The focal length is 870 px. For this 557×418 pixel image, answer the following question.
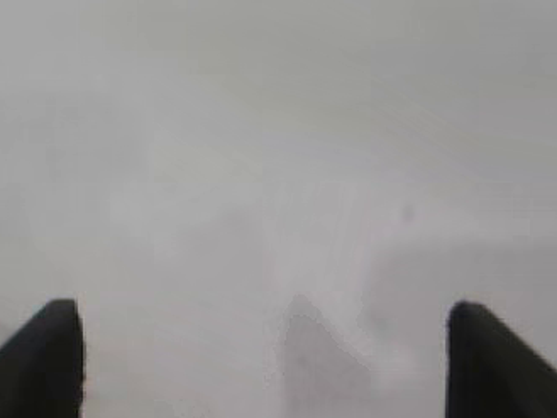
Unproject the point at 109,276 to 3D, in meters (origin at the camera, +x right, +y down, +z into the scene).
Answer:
(-0.056, 0.022, 0.287)

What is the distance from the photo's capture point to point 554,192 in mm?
279

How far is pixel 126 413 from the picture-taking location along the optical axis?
274mm

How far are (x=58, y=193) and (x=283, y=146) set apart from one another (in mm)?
80

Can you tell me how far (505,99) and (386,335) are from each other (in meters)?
0.088

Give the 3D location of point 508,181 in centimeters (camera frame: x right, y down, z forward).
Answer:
(7.4, -0.9, 28.3)

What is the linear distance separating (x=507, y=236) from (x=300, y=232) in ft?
0.216

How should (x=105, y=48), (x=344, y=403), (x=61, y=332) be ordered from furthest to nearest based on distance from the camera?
(x=105, y=48) → (x=344, y=403) → (x=61, y=332)

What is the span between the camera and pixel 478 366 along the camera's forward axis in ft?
0.351

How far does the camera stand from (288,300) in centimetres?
27.9

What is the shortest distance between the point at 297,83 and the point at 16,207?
0.351 ft

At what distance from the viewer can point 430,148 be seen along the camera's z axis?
291 millimetres

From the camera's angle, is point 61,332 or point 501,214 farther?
point 501,214

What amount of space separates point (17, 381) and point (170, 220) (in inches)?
7.74

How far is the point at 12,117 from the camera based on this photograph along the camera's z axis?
315mm

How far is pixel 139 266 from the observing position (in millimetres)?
287

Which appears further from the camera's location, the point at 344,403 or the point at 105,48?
the point at 105,48

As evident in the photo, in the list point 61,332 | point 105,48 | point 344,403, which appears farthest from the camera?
point 105,48

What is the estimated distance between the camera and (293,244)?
28.7 centimetres

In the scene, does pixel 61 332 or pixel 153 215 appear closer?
pixel 61 332

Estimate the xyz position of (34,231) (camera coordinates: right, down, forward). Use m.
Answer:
(-0.083, 0.007, 0.296)

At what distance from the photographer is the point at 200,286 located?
0.283 m

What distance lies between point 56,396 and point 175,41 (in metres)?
0.230
